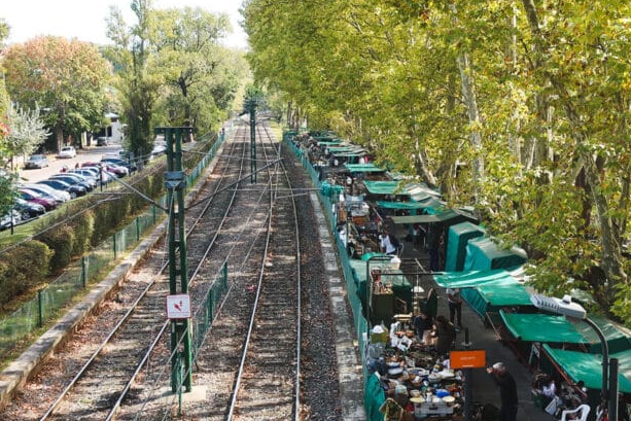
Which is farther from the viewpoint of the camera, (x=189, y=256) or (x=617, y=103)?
(x=189, y=256)

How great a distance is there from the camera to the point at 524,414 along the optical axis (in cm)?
1478

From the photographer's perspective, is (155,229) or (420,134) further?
(155,229)

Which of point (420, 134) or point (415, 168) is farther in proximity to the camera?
point (415, 168)

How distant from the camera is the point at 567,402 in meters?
13.9

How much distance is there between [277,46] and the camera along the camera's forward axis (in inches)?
1821

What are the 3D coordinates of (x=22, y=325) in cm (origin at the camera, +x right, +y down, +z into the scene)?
(-741, 291, 1995)

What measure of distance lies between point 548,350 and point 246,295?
44.0 ft

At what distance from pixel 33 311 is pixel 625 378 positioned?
15.4 m

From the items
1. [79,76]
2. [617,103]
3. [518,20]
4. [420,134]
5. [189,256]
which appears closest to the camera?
[617,103]

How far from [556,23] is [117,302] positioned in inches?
673

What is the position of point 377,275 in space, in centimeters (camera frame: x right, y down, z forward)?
(158, 165, 1969)

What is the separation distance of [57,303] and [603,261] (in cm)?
1613

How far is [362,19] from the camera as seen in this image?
111 feet

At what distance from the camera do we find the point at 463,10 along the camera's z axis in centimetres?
1409

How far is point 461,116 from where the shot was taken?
2727 centimetres

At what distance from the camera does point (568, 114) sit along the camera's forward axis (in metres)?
11.7

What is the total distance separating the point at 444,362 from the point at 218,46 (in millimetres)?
68102

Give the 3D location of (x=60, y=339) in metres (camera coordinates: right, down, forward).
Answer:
(-6.54, 3.29, 20.20)

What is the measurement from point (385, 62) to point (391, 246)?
361 inches

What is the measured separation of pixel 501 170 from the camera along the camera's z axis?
50.0ft

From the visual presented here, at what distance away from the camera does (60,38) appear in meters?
73.0

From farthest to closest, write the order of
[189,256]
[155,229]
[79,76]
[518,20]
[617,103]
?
[79,76] > [155,229] > [189,256] > [518,20] > [617,103]
